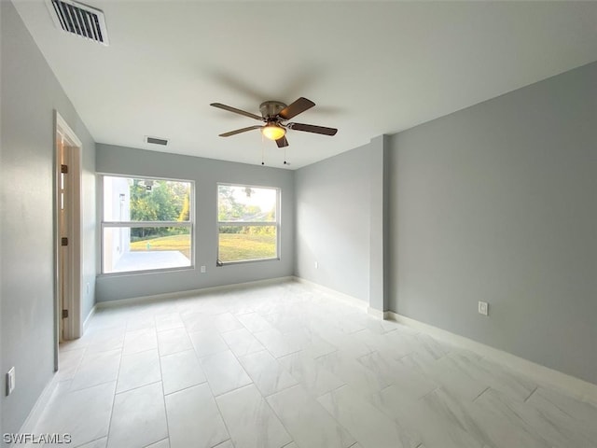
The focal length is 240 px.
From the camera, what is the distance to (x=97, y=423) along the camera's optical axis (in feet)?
5.08

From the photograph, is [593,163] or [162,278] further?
[162,278]

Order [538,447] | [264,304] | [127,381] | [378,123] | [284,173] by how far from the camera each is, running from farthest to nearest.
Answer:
[284,173], [264,304], [378,123], [127,381], [538,447]

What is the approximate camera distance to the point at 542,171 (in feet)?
6.71

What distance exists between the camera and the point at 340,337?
276 centimetres

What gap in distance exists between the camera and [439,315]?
2756mm

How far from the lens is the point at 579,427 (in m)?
1.54

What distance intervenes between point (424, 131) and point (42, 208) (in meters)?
3.71

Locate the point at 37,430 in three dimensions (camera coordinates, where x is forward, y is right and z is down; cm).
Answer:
(149, -161, 128)

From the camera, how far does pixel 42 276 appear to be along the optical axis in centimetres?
175

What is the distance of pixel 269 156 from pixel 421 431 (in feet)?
13.1

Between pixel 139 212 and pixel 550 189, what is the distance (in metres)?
5.11

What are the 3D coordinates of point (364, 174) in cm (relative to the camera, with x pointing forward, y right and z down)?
(376, 103, -78)

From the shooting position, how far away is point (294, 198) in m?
5.42

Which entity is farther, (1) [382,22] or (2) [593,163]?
(2) [593,163]

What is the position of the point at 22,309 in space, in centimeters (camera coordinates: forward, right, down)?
(147, -168, 52)

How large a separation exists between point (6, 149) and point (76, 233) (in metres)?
1.81

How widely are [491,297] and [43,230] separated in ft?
12.6

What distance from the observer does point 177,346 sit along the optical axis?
2.52 meters

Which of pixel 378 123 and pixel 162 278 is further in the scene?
pixel 162 278

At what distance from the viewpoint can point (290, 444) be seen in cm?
141

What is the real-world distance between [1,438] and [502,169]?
395cm

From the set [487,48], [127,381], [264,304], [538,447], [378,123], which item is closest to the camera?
[538,447]
